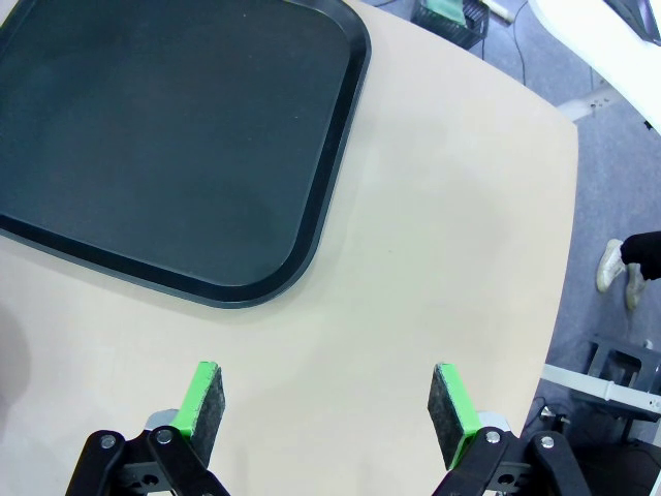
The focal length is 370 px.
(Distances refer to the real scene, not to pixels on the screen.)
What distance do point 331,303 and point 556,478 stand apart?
0.670ft

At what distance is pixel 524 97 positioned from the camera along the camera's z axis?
1.059 ft

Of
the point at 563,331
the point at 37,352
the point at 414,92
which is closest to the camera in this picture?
the point at 37,352

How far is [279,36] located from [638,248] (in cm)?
174.3

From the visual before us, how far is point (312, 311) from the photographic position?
26.7cm

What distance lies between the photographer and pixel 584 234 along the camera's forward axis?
1379 millimetres

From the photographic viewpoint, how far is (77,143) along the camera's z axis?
0.224 m

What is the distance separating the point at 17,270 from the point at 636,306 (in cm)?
225.1

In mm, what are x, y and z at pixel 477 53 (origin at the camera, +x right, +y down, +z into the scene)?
(600, -838, 1299)

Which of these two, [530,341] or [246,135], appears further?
[530,341]

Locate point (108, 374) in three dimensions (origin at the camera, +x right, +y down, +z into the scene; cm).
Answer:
(-16.4, 8.7, 22.9)

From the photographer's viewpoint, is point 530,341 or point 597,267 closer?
point 530,341

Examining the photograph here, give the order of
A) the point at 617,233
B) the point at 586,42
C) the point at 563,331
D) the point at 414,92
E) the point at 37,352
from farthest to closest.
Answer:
1. the point at 617,233
2. the point at 563,331
3. the point at 586,42
4. the point at 414,92
5. the point at 37,352

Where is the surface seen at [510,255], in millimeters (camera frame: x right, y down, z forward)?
(161, 0, 310)

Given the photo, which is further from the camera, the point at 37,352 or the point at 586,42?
the point at 586,42

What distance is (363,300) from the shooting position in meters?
0.276

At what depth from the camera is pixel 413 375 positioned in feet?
0.933

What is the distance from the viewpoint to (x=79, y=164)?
0.224m

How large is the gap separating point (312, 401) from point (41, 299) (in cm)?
22.2

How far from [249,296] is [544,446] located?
0.199m

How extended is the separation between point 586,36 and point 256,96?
0.460 metres

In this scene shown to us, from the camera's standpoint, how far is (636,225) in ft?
4.869

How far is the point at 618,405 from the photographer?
44.70 inches
